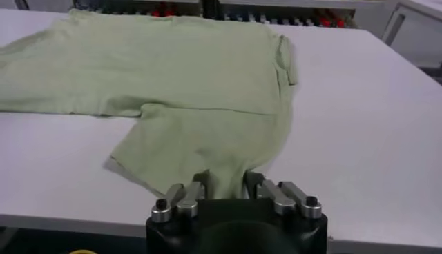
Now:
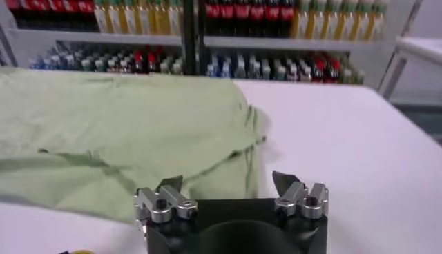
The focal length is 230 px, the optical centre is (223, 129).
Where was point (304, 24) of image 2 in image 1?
out of view
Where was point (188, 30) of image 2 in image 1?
out of view
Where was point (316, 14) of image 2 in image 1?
out of view
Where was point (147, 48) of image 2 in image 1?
out of view
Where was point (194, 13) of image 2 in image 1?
out of view
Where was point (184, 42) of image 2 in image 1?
out of view
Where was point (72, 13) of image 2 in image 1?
out of view
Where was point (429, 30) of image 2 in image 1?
out of view
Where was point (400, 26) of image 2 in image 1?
out of view
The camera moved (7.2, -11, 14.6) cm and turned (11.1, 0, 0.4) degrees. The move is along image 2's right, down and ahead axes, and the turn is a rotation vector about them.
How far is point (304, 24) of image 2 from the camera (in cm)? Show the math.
Match in image 1: out of view, so can't triangulate
Depth by eye ≈ 108.8 cm
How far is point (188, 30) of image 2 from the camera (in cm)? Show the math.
Match in image 1: out of view, so can't triangulate
Depth by eye ≈ 103.2 cm
